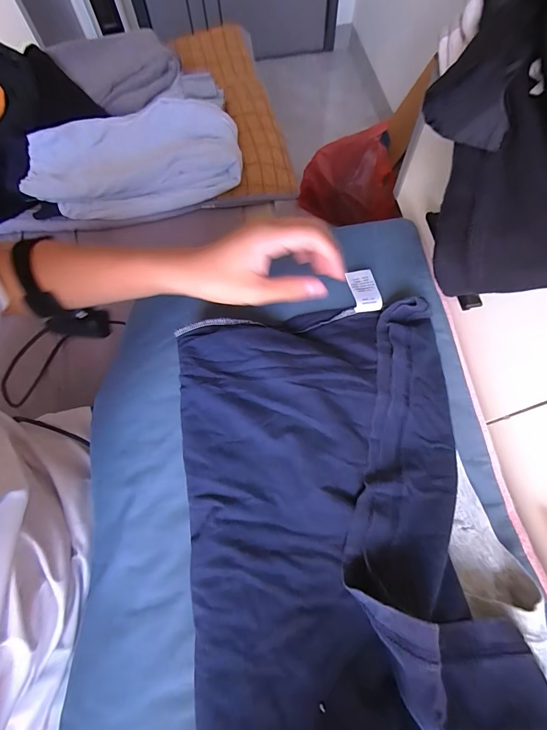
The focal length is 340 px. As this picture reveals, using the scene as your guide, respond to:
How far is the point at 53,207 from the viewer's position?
25.51 inches

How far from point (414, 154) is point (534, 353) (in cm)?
32.0

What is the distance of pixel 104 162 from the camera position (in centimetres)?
67.1

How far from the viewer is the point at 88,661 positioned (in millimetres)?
288

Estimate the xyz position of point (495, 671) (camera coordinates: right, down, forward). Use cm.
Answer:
(15.3, 21.1, 23.2)

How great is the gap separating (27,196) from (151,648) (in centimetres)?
74.6

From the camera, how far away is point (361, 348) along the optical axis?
33.8 centimetres

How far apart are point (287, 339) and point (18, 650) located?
0.339 meters

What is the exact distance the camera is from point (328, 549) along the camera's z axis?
283 mm

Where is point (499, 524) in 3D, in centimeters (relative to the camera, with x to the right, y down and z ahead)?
(21.6, 15.2, 32.1)

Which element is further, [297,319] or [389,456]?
[297,319]

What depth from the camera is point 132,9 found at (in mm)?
1229

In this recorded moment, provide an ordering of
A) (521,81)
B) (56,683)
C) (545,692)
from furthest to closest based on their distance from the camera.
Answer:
(56,683) → (521,81) → (545,692)

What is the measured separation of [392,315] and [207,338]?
0.194 meters

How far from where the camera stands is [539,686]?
22.5cm

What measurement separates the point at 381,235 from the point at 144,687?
0.518m

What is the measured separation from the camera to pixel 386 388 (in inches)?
12.47

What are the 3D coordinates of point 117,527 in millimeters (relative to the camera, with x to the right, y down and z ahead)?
(-146, 152, 313)

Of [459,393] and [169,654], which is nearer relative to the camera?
[169,654]

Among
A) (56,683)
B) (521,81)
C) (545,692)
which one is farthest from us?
(56,683)

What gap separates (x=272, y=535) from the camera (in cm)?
28.7

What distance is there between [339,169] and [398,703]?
1.516 m

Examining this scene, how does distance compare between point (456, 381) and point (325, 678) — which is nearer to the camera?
point (325, 678)
